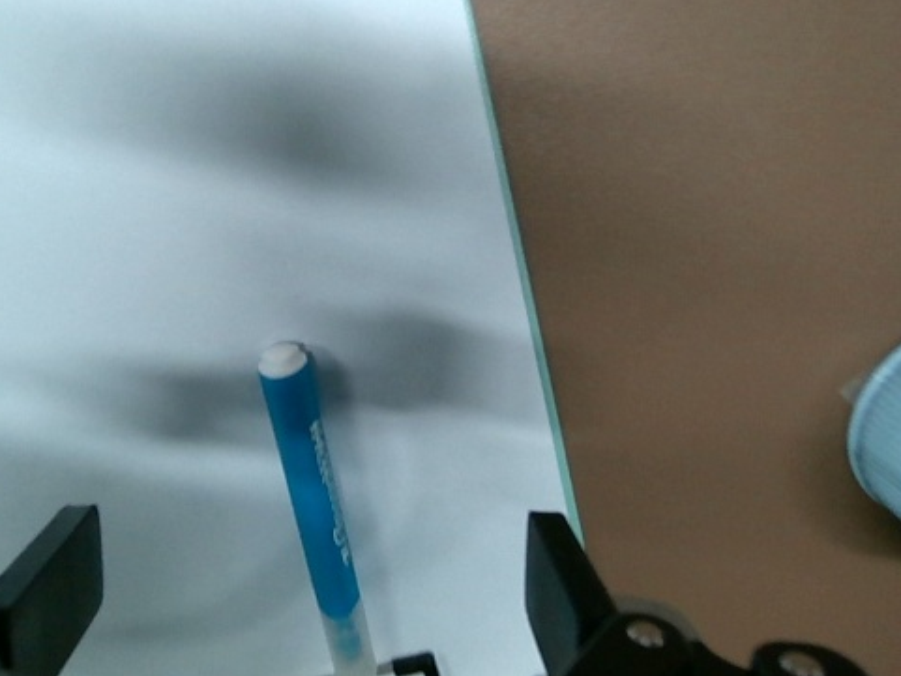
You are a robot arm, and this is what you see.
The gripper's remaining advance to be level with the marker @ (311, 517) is 66 millimeters.
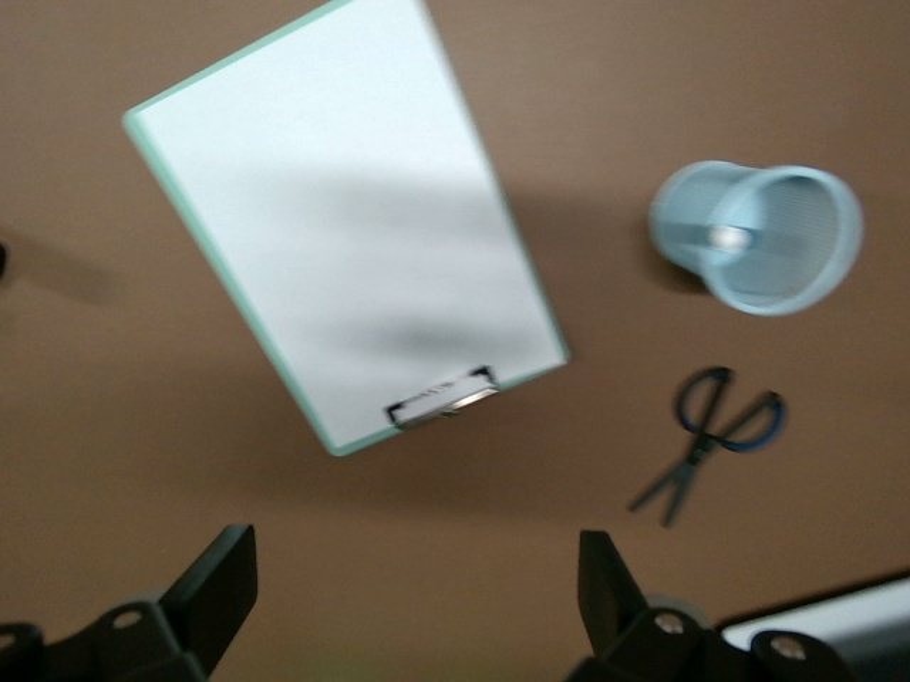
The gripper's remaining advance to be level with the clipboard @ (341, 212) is 267 millimeters.
